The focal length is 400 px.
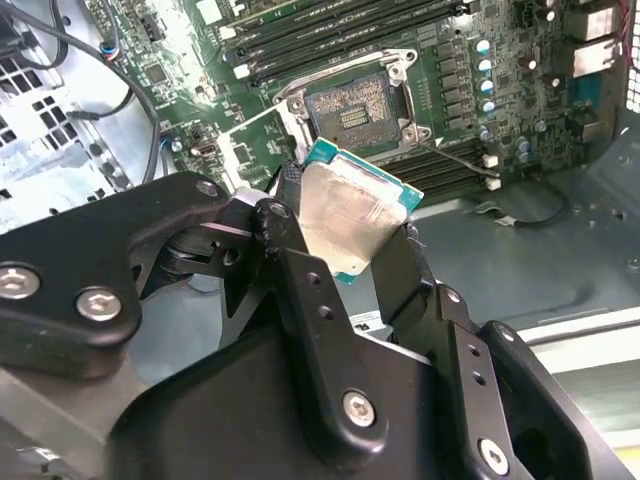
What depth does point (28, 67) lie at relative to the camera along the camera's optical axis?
0.273 meters

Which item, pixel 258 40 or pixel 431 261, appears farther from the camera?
pixel 431 261

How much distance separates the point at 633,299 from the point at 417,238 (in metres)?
0.139

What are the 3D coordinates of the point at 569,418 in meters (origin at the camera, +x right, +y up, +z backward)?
(0.056, -0.040, -0.088)

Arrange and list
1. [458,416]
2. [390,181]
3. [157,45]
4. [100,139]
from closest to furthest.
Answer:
1. [458,416]
2. [390,181]
3. [157,45]
4. [100,139]

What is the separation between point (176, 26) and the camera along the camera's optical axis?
25.5 cm

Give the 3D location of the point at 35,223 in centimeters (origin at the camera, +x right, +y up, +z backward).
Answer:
(-4.8, 0.3, -6.7)

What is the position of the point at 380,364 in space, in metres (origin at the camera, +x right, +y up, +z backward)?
(0.013, -0.026, -0.083)

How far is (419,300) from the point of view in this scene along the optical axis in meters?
0.121

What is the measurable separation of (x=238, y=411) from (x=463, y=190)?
0.970 ft

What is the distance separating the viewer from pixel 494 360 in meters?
0.107

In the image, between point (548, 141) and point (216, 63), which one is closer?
point (216, 63)

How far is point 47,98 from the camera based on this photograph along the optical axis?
28.3 centimetres

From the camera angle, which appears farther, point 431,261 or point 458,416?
point 431,261

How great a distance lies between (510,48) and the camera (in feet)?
0.850

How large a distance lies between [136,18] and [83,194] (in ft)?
0.391

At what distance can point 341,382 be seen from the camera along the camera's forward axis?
6.5 cm

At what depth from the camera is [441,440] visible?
0.234ft

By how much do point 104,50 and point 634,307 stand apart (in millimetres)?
332

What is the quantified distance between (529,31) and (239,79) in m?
0.192

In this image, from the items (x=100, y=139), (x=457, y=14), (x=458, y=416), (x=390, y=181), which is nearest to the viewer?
(x=458, y=416)

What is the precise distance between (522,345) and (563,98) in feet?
0.789

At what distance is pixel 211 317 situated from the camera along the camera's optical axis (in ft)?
1.009
